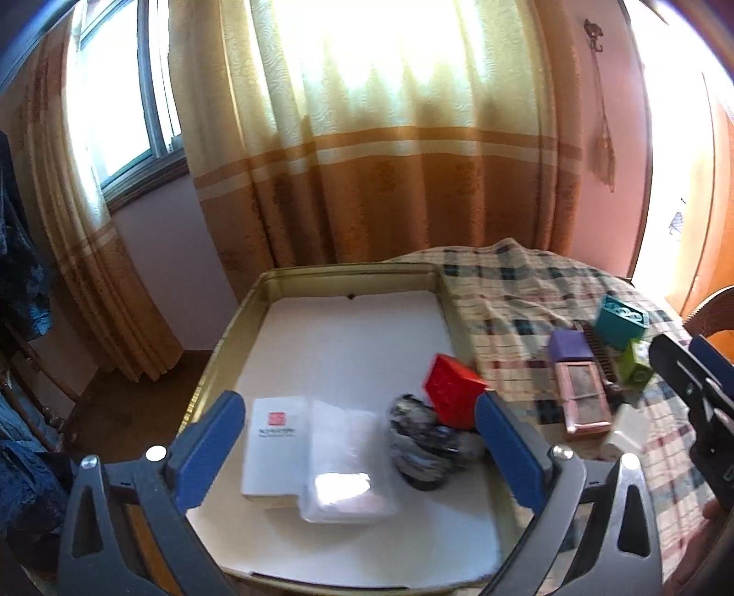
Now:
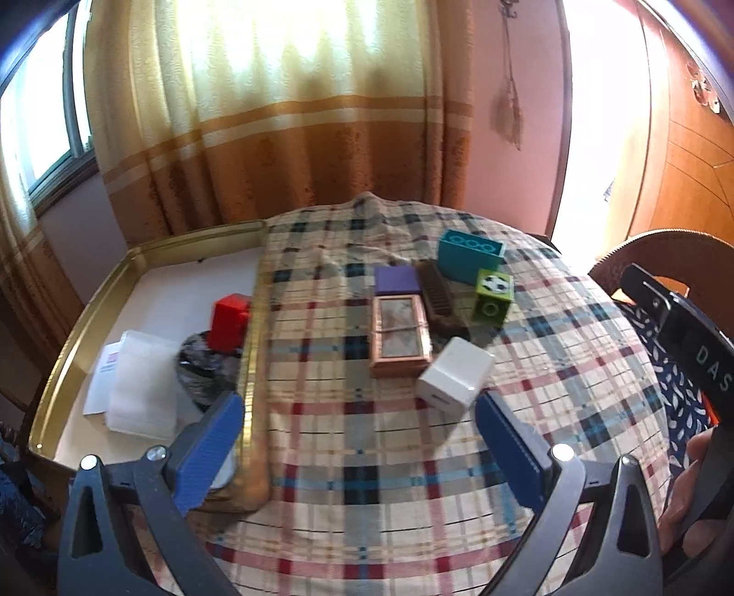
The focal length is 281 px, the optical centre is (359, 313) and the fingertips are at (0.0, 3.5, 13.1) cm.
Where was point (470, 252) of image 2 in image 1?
[624, 321]
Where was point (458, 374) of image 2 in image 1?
[632, 438]
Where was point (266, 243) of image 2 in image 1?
[448, 292]
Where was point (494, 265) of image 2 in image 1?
[640, 333]
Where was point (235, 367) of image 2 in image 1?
[477, 445]
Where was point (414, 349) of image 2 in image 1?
[599, 415]
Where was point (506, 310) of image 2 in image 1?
[650, 377]
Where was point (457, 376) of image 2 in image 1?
[632, 440]
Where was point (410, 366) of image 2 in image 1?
[598, 430]
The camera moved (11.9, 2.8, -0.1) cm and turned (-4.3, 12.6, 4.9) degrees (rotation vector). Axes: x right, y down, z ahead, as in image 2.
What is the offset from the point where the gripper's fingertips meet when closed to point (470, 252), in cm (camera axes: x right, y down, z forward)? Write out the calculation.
Match in image 1: (624, 321)
Lens distortion: too large to triangulate
Estimated depth ≈ 24.5 cm
Right of the camera ≈ 10.5 cm
Down from the camera ≈ -5.7 cm
Offset = (right, down, depth) − fingertips = (10.5, -5.7, 24.5) − (0.0, 3.5, 13.1) = (10.5, -9.2, 11.4) cm
Is that point where the fingertips would close? no
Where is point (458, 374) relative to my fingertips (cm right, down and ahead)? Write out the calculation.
Match in image 1: (632, 438)
Lens distortion: too large to triangulate
Estimated depth ≈ 16.8 cm
Right of the camera ≈ 6.3 cm
Down from the camera ≈ 3.9 cm
Offset = (right, down, depth) − fingertips = (6.3, 3.9, 16.8) − (0.0, 3.5, 13.1) = (6.3, 0.4, 3.7) cm
Is that point where the fingertips would close? no
